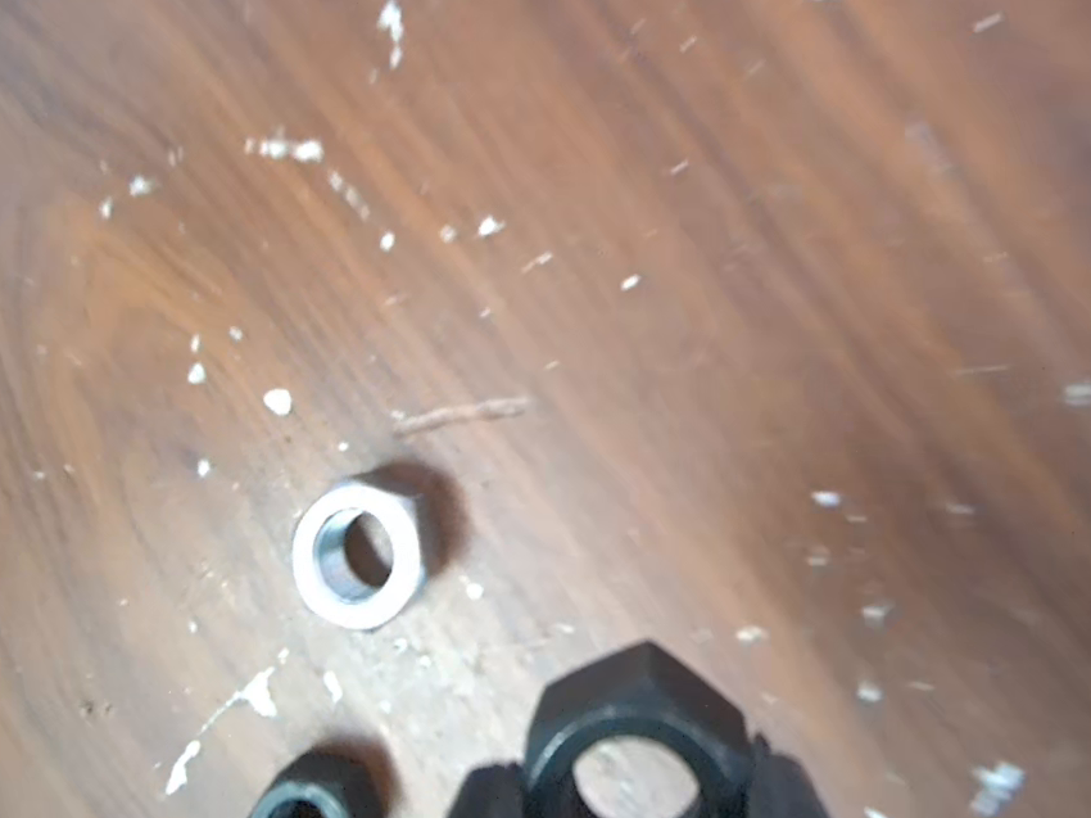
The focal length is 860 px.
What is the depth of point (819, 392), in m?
0.165
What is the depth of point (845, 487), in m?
0.163
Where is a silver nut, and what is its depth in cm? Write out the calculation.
Position in the image: (363, 578)
Endpoints: (308, 606), (419, 494)
Apparent span = √((419 − 308)² + (606 − 494)²) = 158 px
True span ≈ 2.9 cm
Distance from the camera = focal length × true span ÷ apparent span = 860 × 2.9 ÷ 158 = 15.8 cm
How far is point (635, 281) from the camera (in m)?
0.173
